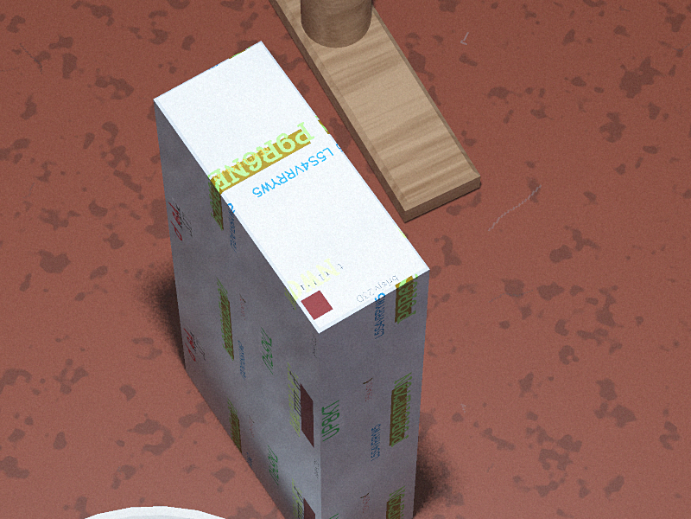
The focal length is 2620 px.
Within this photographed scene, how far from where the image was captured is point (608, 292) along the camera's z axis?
0.90 m

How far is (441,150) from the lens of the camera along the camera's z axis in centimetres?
91.6

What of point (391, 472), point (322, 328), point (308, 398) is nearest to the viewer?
point (322, 328)

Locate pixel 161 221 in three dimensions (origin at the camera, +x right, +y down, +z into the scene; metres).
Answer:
(-0.065, -0.013, 0.917)

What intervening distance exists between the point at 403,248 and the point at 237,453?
18.9 cm

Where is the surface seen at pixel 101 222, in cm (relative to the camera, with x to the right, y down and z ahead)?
(-8.5, -1.3, 91.6)

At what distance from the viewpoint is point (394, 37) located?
952 millimetres

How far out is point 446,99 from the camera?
0.94m

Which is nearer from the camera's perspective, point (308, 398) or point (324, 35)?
point (308, 398)

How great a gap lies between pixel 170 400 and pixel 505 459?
0.376 ft

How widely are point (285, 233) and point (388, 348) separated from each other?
49 mm

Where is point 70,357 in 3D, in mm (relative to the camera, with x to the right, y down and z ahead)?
(-94, 33, 892)

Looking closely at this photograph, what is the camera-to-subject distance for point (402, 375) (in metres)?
0.76

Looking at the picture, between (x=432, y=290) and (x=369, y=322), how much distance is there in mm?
196

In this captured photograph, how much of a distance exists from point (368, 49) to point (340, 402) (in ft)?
0.73

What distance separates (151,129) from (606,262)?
0.553 ft

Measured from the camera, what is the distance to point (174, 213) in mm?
780

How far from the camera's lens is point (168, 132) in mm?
734

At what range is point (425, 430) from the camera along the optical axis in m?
0.88

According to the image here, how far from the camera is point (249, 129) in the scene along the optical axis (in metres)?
0.72

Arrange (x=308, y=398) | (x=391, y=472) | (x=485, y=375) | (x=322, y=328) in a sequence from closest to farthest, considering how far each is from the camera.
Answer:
(x=322, y=328) → (x=308, y=398) → (x=391, y=472) → (x=485, y=375)
